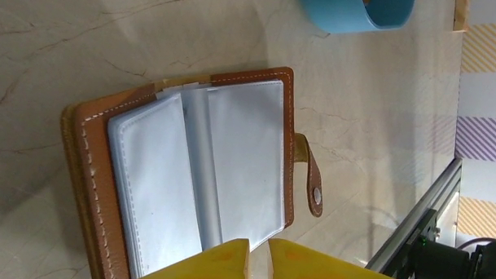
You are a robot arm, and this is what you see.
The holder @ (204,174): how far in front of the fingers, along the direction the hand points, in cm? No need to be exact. 6
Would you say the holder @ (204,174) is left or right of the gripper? left
